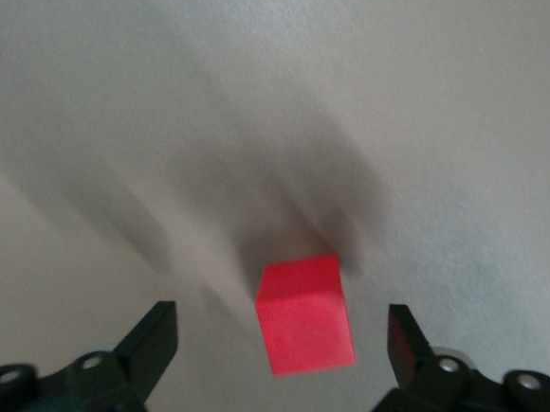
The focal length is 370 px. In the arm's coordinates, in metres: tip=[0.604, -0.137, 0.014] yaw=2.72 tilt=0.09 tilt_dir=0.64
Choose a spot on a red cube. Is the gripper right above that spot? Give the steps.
Red cube: pixel (300, 303)
Spot straight below the gripper: (283, 327)
Error right in the picture ≈ 0.009 m
Error up in the picture ≈ 0.021 m
Picture right, in the arm's axes = (cos(yaw), sin(yaw)) = (cos(2.72), sin(2.72)) = (-0.912, 0.409)
Picture up, in the arm's axes = (-sin(yaw), cos(yaw)) = (-0.409, -0.912)
Move = error right · picture right + error up · picture up = 0.009 · (-0.912, 0.409) + 0.021 · (-0.409, -0.912) = (-0.017, -0.015) m
New position = tip + move = (0.604, -0.137) + (-0.017, -0.015) = (0.587, -0.152) m
Distance to move = √((-0.017)² + (-0.015)²) = 0.023 m
Lined up (within 0.02 m)? 0.023 ≥ 0.02, so no
